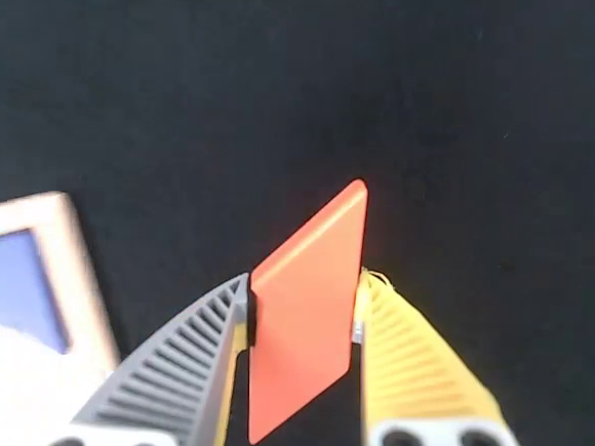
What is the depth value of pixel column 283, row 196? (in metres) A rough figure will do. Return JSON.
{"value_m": 0.19}
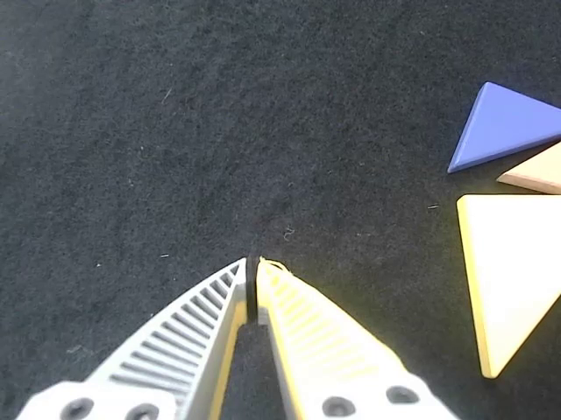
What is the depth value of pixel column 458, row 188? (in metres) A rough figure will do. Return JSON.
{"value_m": 0.17}
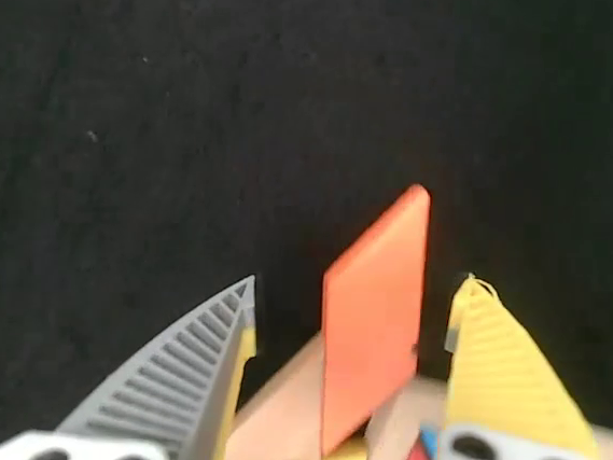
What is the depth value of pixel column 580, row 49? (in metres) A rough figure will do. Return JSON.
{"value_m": 0.12}
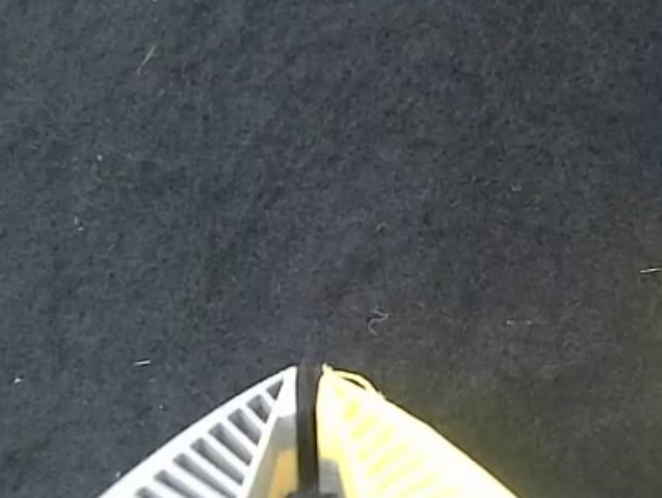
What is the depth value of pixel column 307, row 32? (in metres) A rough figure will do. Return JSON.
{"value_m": 0.19}
